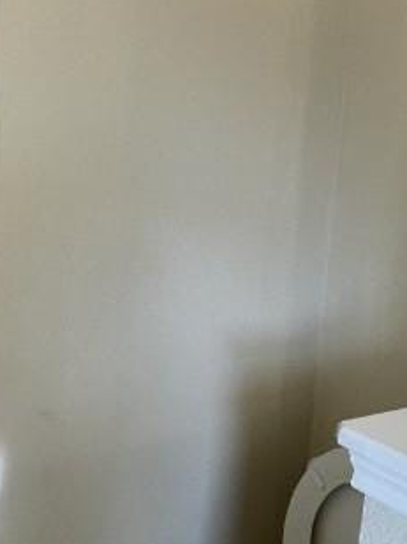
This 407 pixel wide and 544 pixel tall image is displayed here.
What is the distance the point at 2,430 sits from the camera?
131 cm

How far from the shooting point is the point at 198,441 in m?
1.64

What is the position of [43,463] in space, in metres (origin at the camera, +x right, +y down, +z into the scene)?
(-0.37, 0.44, 1.38)

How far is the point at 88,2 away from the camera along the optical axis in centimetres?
127

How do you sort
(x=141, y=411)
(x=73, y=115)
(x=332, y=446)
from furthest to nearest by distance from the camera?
(x=332, y=446)
(x=141, y=411)
(x=73, y=115)

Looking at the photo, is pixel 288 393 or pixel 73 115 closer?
pixel 73 115

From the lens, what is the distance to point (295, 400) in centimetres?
182

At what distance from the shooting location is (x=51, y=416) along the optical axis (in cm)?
138

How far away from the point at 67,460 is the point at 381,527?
966 millimetres

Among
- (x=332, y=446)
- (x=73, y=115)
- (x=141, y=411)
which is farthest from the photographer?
(x=332, y=446)

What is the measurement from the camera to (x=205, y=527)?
1.71 m

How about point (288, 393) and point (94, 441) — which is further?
point (288, 393)

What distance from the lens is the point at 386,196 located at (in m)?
1.66

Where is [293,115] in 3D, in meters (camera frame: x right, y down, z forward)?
(0.24, -0.42, 1.66)

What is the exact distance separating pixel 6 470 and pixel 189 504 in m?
0.54

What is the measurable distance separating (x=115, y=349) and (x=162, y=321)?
14 centimetres

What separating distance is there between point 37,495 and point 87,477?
0.12 meters

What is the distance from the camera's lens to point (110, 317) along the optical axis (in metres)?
1.43

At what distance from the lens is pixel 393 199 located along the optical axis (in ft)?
5.39

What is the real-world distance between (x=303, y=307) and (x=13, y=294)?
0.86 m

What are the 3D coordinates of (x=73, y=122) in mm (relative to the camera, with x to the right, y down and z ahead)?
(-286, -326, 1293)

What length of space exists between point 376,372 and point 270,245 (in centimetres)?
44

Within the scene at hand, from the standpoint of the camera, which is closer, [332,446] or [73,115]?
[73,115]
